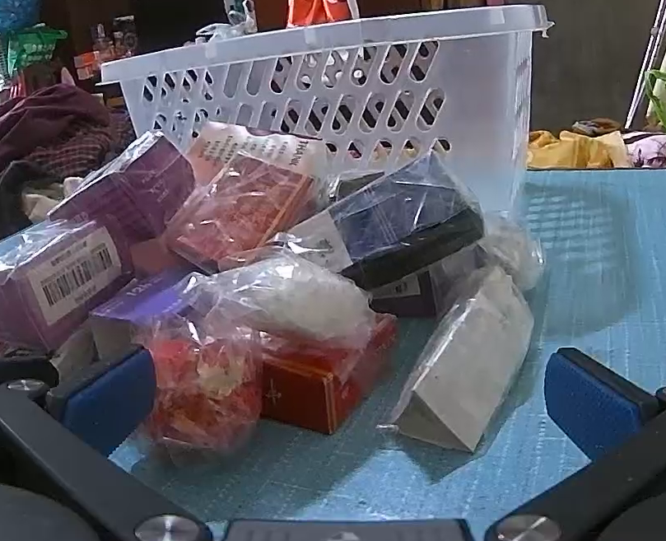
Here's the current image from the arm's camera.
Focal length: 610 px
range to point x=130, y=460 - 0.2 m.
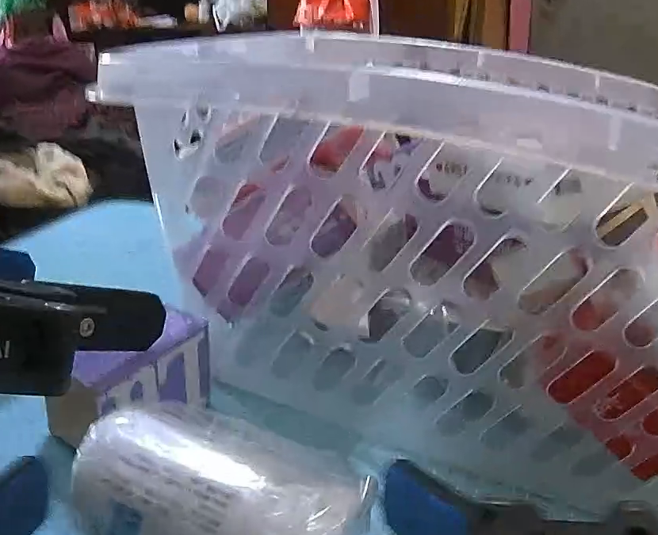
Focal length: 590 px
range to point x=543, y=432 - 0.2 m.
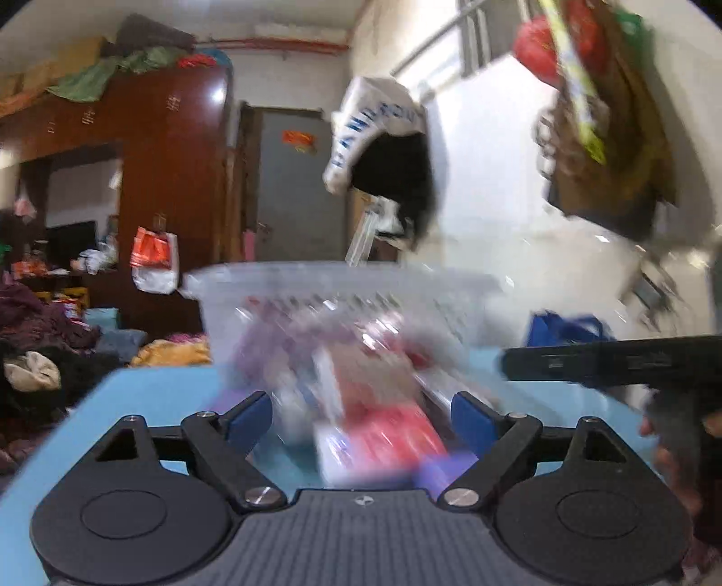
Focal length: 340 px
range to point x=625, y=255 - 0.6 m.
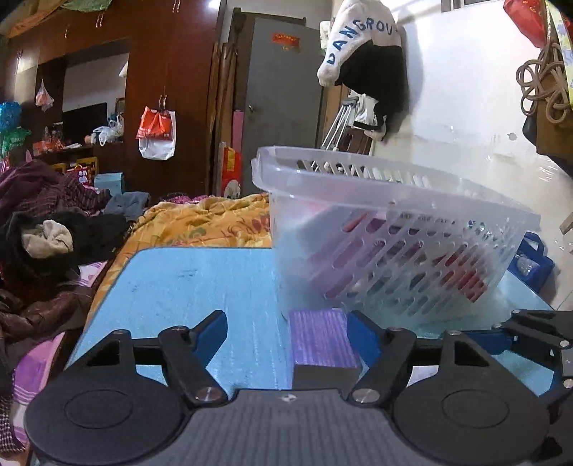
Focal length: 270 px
range to point x=160, y=183 - 2.2 m.
